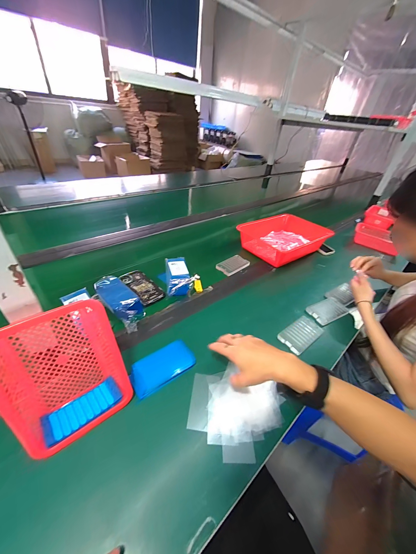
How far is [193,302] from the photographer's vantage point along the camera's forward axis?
0.627m

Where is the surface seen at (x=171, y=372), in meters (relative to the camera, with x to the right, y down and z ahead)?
(-0.075, 0.198, 0.455)

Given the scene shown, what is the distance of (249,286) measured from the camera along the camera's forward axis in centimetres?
67.5

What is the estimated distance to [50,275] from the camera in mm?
1219

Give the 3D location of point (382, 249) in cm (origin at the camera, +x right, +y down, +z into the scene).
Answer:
(81.9, -13.0, 103.4)

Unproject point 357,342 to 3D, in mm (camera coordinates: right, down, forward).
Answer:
(496, 217, 727)

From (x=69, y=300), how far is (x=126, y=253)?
3.952 feet

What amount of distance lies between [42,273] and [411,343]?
1.563 m

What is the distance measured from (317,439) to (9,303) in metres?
1.132

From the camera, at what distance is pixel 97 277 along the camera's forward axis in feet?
4.849

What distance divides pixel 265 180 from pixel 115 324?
1934mm

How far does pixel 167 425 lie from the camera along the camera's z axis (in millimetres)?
533

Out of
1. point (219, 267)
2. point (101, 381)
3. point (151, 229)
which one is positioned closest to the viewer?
point (101, 381)

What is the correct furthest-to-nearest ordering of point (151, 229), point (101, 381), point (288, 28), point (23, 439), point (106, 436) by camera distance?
1. point (288, 28)
2. point (151, 229)
3. point (106, 436)
4. point (101, 381)
5. point (23, 439)

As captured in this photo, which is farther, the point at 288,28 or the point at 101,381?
the point at 288,28

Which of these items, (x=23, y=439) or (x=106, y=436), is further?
(x=106, y=436)

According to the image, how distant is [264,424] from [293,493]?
2.604 feet

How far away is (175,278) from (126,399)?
315 millimetres

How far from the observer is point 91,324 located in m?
0.391

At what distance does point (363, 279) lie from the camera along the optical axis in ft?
2.191

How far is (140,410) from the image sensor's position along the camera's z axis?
1.745ft

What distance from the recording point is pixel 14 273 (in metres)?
0.294

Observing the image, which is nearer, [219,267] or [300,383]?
[300,383]
